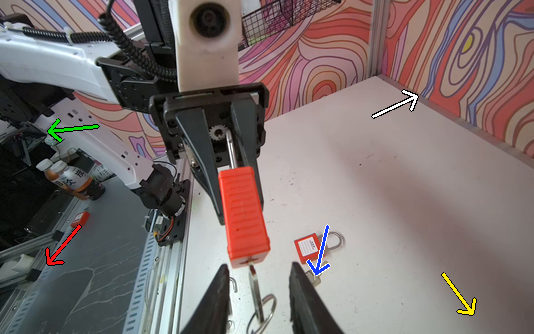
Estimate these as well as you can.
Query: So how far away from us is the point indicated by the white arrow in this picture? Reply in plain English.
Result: I'd estimate 55.3 cm.
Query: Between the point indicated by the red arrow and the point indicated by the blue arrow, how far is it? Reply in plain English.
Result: I get 80.4 cm.
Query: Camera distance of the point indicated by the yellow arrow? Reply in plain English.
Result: The depth is 25.4 cm.
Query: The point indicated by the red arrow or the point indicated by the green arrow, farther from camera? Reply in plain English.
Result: The point indicated by the red arrow, it's more distant.
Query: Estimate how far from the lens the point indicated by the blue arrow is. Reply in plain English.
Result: Roughly 33.8 cm from the viewpoint.
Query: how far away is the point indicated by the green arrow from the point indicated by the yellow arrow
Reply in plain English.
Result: Estimated: 70.2 cm.
